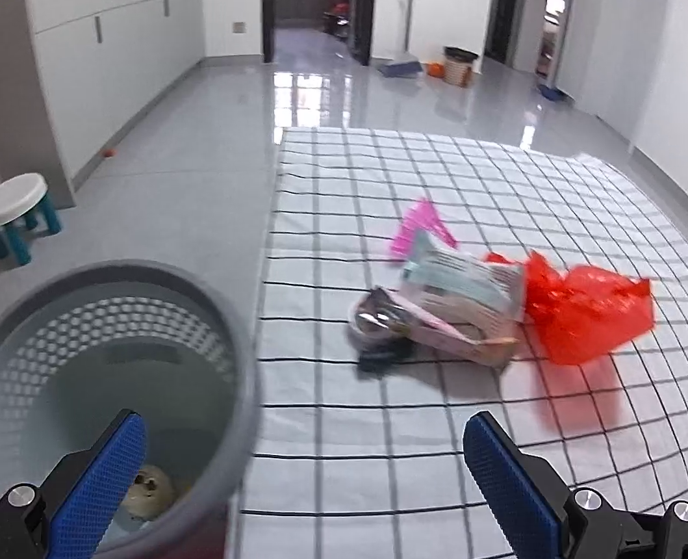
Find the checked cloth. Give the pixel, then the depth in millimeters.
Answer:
(436, 517), 211 millimeters

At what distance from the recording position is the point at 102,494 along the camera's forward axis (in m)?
0.071

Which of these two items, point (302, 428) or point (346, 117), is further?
point (346, 117)

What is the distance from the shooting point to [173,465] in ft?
1.367

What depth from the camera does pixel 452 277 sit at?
0.310m

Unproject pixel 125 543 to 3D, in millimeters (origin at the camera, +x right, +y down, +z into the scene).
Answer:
(-116, 144, 157)

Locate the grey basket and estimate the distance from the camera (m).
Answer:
(98, 387), 0.363 m

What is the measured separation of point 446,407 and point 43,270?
1.174 m

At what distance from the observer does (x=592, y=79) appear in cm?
267.2

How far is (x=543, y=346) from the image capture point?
32.2 centimetres

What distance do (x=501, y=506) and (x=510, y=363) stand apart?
246mm

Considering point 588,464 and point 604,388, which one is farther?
point 604,388

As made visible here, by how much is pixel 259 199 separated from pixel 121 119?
881 millimetres

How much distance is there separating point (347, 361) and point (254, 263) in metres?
0.790

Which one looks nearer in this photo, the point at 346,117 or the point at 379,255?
the point at 379,255

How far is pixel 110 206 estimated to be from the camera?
1.188 metres

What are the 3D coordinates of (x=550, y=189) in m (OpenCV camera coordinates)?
(0.324, -0.142, 0.552)

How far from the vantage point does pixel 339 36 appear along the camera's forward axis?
3827 millimetres

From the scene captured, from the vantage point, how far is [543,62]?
12.510 feet
